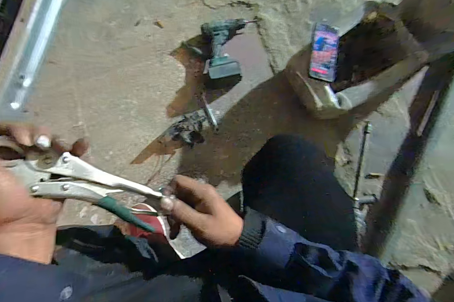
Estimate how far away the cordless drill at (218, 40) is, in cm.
80.8
